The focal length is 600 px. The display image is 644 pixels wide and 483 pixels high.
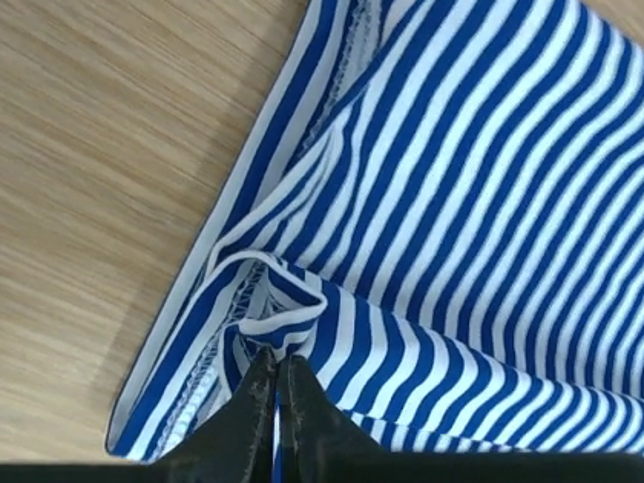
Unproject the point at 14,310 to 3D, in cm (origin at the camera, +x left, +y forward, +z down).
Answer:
(8.2, 15.5, 1.8)

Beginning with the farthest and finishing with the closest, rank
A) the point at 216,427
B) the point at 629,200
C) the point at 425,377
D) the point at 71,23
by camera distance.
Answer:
the point at 629,200
the point at 425,377
the point at 71,23
the point at 216,427

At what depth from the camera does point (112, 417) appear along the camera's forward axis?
0.172m

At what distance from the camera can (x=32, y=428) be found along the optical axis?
0.167 m

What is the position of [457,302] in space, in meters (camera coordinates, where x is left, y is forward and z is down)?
(-0.043, 0.195, 0.020)

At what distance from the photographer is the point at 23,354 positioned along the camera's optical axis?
0.159m

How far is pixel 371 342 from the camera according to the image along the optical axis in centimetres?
17.2

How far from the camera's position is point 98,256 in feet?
0.520

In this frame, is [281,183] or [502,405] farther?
[502,405]

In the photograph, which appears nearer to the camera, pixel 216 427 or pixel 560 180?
pixel 216 427

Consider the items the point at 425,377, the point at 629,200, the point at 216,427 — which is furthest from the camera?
the point at 629,200

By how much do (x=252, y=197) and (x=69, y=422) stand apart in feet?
0.280

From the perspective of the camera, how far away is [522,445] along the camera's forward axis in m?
0.208

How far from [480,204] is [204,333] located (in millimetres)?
91

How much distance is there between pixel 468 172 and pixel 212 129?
7.6 cm

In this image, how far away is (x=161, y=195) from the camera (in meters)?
0.159

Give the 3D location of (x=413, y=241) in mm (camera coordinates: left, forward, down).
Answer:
(-27, 182, 0)

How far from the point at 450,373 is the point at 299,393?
0.089 meters

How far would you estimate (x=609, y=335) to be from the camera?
222 millimetres

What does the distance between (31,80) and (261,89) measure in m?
0.056

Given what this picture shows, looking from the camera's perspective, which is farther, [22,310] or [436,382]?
[436,382]

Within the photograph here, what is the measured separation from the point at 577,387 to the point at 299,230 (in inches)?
4.79

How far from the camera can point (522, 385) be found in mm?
199
